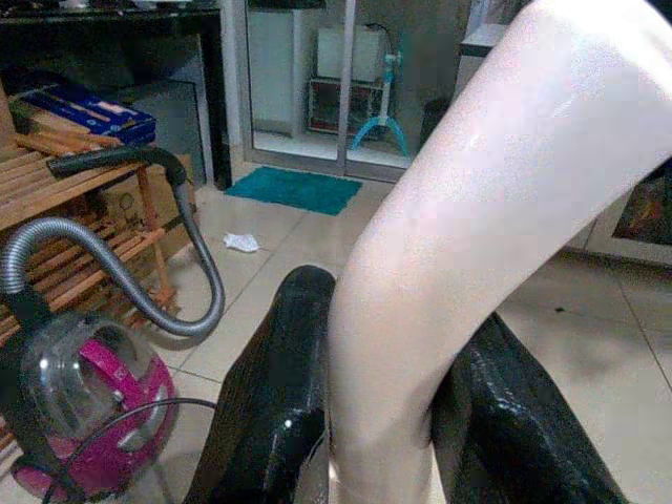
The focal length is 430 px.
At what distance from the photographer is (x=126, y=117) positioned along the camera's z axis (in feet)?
3.33

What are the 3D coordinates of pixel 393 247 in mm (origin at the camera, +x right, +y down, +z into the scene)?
(9, 0, 61)

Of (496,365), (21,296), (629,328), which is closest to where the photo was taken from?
(496,365)

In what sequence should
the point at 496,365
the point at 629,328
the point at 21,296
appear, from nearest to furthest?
the point at 496,365
the point at 21,296
the point at 629,328

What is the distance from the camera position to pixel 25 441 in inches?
24.91

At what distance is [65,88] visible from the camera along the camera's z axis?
1027 mm

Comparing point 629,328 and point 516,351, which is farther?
point 629,328

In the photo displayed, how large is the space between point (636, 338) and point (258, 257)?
976 millimetres

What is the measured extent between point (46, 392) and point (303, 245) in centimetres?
78.4

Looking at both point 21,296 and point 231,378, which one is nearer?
point 231,378

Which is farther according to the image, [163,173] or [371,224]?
[163,173]

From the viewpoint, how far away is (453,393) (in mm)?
65

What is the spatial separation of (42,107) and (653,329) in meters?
1.52

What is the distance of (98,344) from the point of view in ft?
2.15

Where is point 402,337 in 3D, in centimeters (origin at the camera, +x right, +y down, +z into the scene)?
(1.0, 1.3, 6.3)

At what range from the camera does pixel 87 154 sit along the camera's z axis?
2.459 feet

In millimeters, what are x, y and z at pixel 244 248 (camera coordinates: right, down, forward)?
(-268, 1, 1256)

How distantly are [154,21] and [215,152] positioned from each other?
1.694ft

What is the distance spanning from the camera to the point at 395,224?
0.06 meters

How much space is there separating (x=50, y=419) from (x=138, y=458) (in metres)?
0.14

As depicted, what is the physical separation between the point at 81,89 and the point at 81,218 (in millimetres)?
350

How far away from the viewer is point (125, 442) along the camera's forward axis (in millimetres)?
614

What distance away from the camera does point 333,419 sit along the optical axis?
2.96 inches
